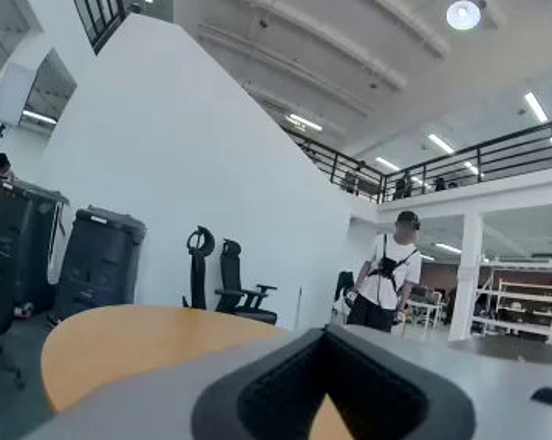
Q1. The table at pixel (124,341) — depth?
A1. Estimated at 60.4 cm.

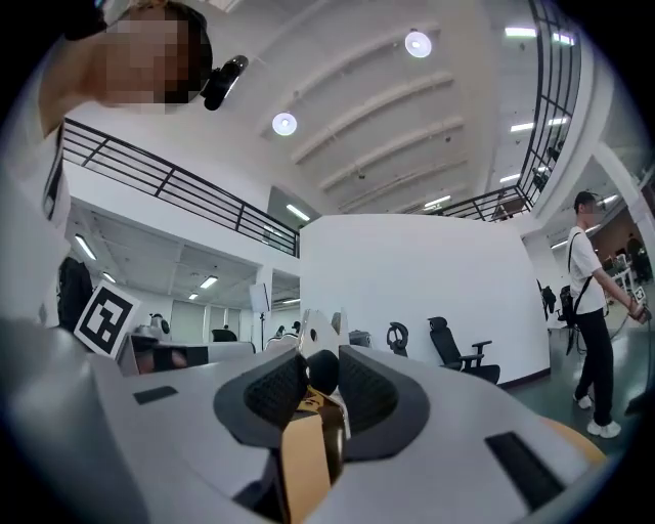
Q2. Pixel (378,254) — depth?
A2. Estimated at 256.8 cm.

